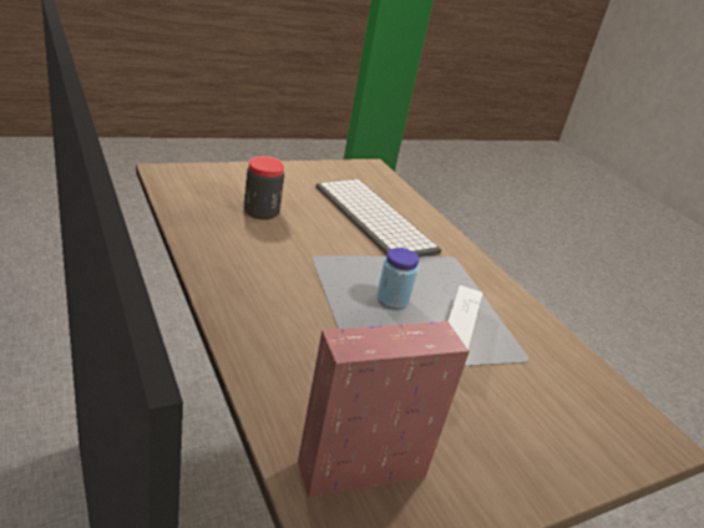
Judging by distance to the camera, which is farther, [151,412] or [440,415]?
[440,415]

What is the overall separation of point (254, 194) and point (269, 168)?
6.6cm

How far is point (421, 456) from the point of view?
2.606ft

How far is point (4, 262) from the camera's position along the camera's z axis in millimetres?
2594

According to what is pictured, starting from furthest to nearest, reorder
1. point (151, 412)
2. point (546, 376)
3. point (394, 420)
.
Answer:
1. point (546, 376)
2. point (394, 420)
3. point (151, 412)

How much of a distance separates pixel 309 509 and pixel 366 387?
0.617 ft

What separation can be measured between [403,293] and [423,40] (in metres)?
1.698

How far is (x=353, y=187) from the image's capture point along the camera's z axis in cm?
153.9

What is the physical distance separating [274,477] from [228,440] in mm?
1289

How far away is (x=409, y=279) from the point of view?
1.107 m

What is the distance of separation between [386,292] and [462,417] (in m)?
0.285

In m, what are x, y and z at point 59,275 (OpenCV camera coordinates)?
(-1.224, 0.049, 2.578)

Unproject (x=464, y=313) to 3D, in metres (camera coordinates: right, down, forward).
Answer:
(0.204, 0.089, 1.103)

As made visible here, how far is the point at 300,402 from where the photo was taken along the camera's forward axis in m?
0.902

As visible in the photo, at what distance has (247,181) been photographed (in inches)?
51.83

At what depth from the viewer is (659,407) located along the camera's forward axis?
2509mm

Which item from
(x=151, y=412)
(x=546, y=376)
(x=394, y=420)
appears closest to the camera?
(x=151, y=412)

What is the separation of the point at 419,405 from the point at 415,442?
69 millimetres

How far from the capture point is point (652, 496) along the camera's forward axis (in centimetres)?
209.8

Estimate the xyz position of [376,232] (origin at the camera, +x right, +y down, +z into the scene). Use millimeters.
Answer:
(56, -71, 1352)

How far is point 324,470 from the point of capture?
746 mm
